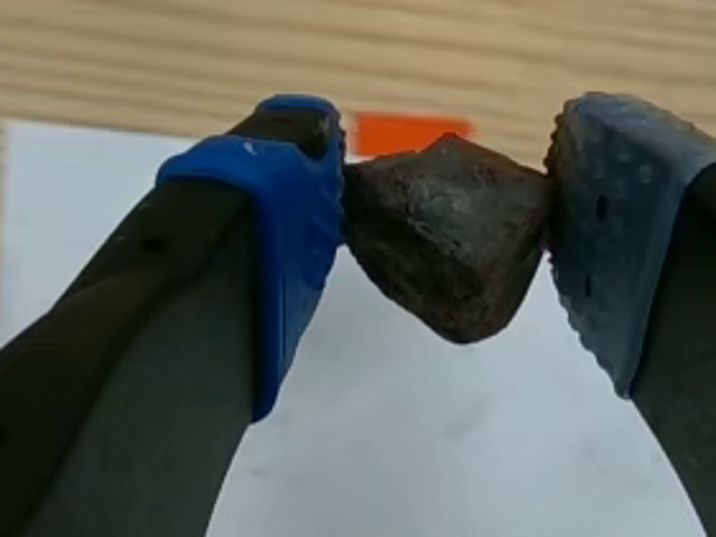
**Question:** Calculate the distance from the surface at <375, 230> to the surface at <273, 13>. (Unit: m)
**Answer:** About 0.051 m.

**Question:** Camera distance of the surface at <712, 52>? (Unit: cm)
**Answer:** Estimated at 16.6 cm.

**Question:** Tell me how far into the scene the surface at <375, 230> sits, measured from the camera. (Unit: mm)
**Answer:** Estimated at 130 mm.

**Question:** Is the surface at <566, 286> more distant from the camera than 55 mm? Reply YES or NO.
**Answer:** YES

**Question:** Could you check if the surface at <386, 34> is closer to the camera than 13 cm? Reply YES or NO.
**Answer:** NO

